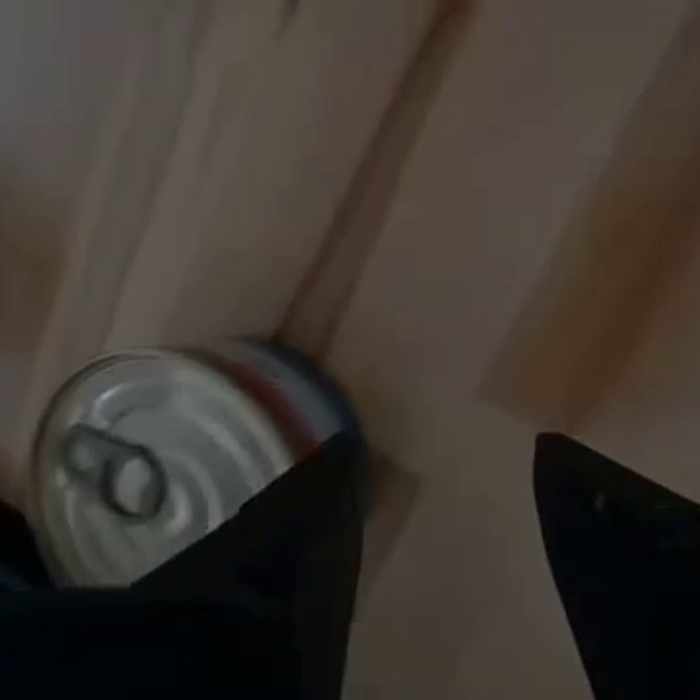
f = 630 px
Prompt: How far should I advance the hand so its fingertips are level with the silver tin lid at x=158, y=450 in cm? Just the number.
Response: 2.9

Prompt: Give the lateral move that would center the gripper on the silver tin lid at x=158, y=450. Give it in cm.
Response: left: 6.4

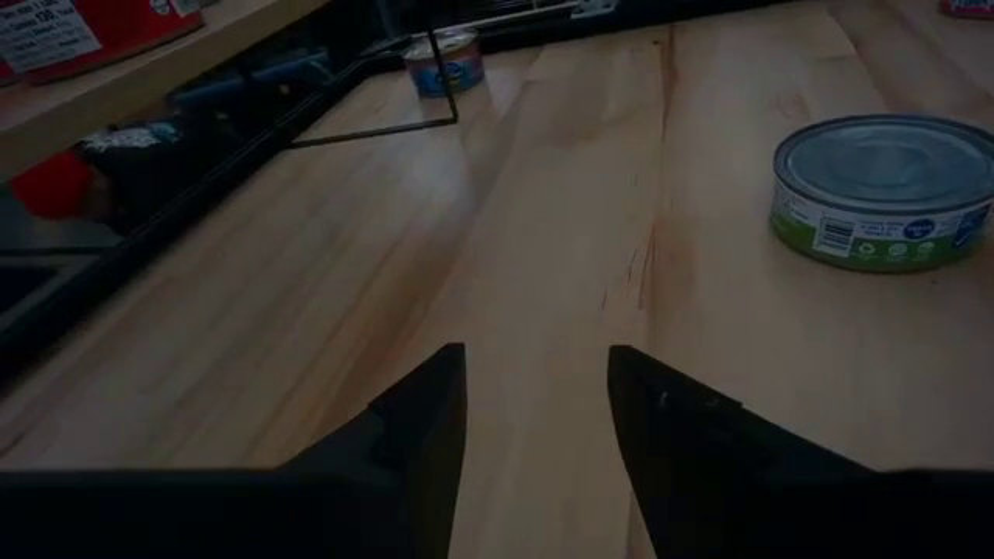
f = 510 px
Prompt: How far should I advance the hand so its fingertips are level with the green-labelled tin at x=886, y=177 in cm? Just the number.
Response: 11.7

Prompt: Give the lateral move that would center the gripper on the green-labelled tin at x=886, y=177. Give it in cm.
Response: right: 15.2

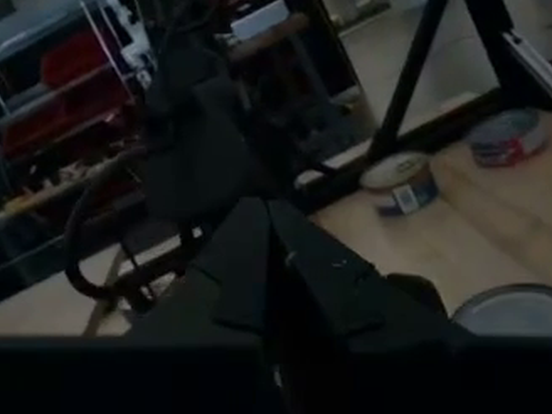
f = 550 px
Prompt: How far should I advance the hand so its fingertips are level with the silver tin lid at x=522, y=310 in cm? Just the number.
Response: 20.3

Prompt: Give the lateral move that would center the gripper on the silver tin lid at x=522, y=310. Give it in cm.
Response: right: 18.4

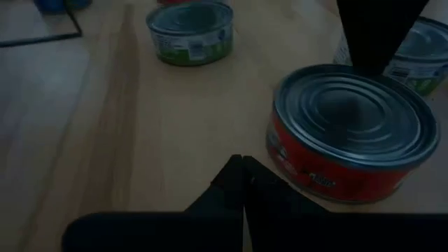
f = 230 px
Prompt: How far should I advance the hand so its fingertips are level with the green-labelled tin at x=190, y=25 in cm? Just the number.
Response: 12.8

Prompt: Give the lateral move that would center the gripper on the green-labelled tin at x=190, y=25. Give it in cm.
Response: left: 4.2

